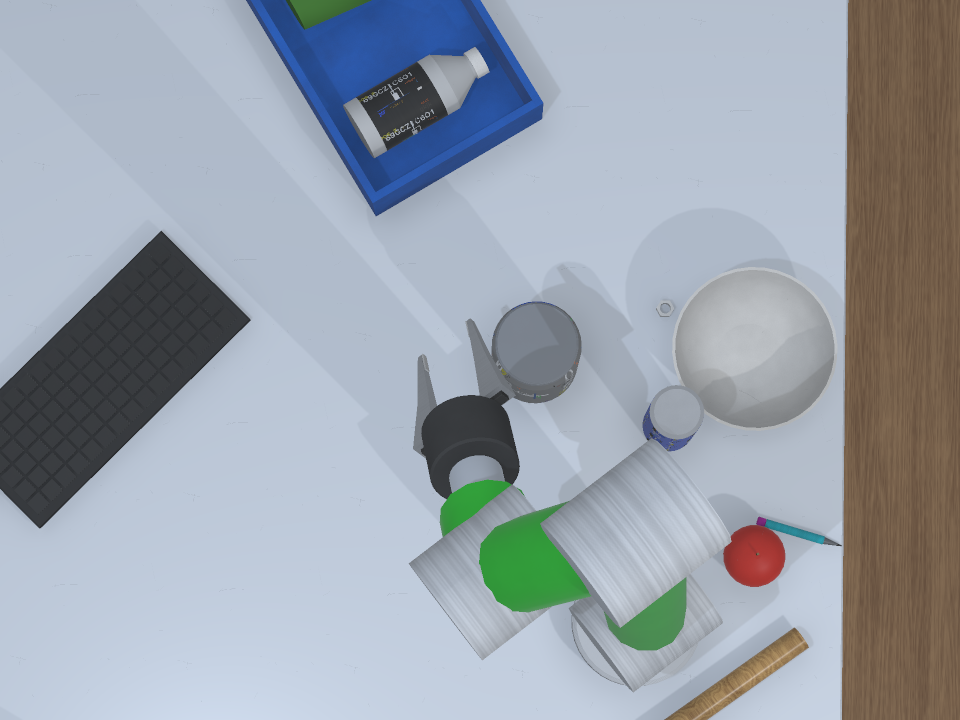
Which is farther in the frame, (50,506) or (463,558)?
(50,506)

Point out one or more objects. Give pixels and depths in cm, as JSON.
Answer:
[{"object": "keyboard", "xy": [108, 375], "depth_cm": 273.2}, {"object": "can", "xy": [673, 417], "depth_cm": 260.6}]

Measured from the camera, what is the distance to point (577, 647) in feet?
8.84

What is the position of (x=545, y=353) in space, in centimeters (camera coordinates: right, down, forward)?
(6.4, -0.6, 261.0)

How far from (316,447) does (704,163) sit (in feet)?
1.63

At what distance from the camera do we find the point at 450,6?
2.79m

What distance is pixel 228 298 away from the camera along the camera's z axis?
108.09 inches

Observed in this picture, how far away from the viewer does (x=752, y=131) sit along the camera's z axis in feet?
9.12

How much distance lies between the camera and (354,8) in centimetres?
279.4

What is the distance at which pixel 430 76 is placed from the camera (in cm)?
272.0

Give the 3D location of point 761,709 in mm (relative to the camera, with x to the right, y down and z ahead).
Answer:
(283, 352, 2703)

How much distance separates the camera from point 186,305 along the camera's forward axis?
8.992ft

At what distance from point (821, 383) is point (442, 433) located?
56.1cm

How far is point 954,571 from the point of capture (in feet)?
11.62

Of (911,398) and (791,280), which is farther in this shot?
(911,398)

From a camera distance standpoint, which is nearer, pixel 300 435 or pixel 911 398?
pixel 300 435

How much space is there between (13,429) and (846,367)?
1285 mm

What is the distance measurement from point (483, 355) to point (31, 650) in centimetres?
65.0
